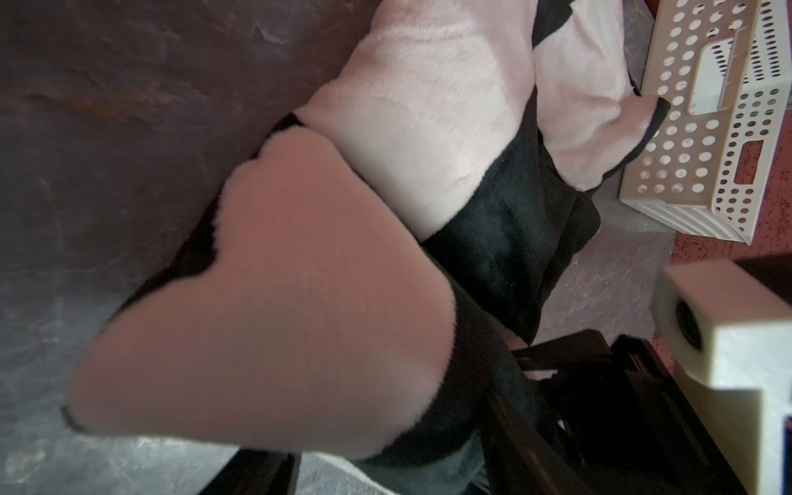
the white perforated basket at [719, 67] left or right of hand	Right.
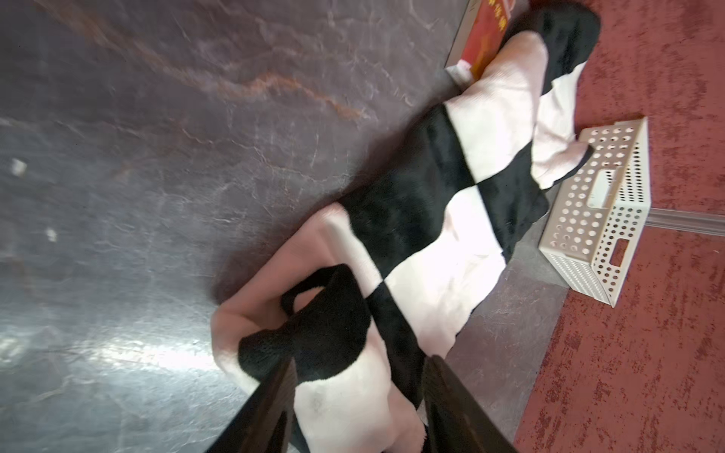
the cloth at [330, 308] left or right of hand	Left.
